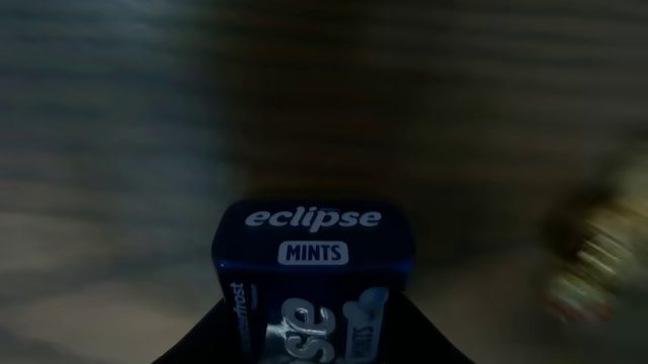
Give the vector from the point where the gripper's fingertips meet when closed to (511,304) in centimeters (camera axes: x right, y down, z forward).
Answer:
(6.2, 0.9, 0.8)

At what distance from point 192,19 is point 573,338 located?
0.15 m

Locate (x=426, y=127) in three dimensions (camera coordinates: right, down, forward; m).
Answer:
(0.026, -0.014, 0.081)

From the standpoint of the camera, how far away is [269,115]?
7.7 cm

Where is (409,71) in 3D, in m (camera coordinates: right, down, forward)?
(0.020, -0.026, 0.074)

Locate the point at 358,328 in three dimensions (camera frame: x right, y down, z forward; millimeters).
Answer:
(8, 31, 71)

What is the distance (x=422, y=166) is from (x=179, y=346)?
0.224ft

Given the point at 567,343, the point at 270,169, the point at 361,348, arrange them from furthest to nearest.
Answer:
the point at 567,343
the point at 270,169
the point at 361,348

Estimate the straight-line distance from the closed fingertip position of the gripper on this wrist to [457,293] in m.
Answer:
0.04

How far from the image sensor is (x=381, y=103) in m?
0.08

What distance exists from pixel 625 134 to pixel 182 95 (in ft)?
0.36

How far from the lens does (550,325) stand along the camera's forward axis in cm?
11.3

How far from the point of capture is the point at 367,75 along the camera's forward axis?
0.243 feet

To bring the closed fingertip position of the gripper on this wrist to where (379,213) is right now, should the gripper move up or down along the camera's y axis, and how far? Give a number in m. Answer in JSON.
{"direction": "up", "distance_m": 0.024}

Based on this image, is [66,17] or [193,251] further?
[193,251]

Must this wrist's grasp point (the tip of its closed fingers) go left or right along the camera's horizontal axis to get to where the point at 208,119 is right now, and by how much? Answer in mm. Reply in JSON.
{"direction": "left", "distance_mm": 27}

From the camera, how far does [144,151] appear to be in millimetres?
80

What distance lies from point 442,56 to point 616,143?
5.5 centimetres

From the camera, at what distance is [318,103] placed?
0.252 ft

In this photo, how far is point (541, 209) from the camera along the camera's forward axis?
9.5cm

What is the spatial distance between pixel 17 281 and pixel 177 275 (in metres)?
0.05

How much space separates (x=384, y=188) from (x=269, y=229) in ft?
0.11

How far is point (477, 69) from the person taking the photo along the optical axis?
0.07 meters

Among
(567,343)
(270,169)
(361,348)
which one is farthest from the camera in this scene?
(567,343)

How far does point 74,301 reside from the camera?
0.339 feet

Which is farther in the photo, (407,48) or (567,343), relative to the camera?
(567,343)
